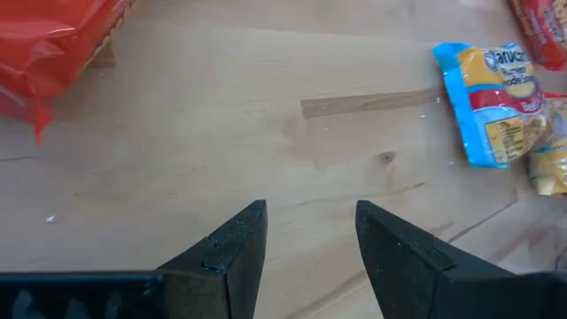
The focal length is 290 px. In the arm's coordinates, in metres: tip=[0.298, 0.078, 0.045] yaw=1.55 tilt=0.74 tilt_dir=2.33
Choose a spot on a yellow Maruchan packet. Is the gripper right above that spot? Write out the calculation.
Yellow Maruchan packet: pixel (547, 155)
Where the gripper would land: (251, 210)
Error right in the picture ~ 0.338 m
Error up in the picture ~ 0.055 m
Picture right, in the arm's axes = (cos(yaw), sin(yaw)) = (cos(1.55), sin(1.55)) = (0.021, 1.000)
Picture up, in the arm's axes = (-sin(yaw), cos(yaw)) = (-1.000, 0.021)
Move = error right * picture right + error up * picture up = 0.338 * (0.021, 1.000) + 0.055 * (-1.000, 0.021) = (-0.048, 0.339) m
Goal = tip + move = (0.298, 0.078) + (-0.048, 0.339) = (0.250, 0.417) m
Length of the move = sqrt((-0.048)**2 + 0.339**2) = 0.342 m
Lined up (within 0.02 m)? 0.342 >= 0.02, so no
